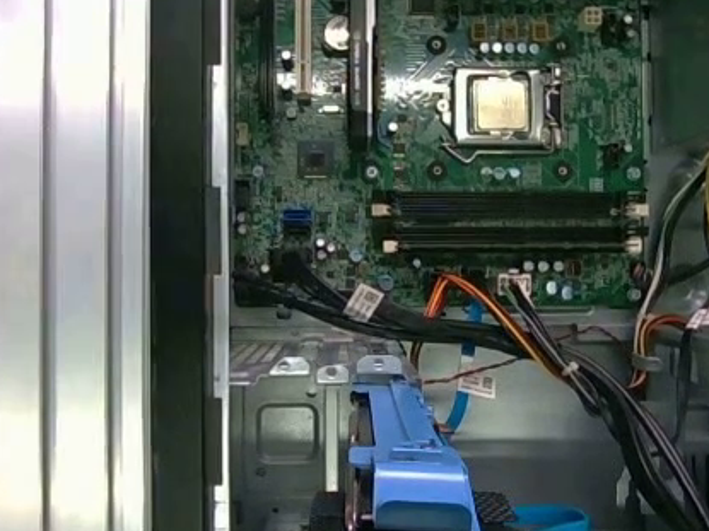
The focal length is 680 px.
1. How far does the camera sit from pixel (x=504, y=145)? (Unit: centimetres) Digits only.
40.1
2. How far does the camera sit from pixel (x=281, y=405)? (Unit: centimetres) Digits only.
41.0
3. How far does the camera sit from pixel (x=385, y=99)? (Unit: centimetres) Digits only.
40.3
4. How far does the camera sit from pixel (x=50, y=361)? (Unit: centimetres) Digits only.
41.2
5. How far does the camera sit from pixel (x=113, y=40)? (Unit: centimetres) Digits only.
41.7
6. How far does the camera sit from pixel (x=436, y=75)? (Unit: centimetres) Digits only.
40.4
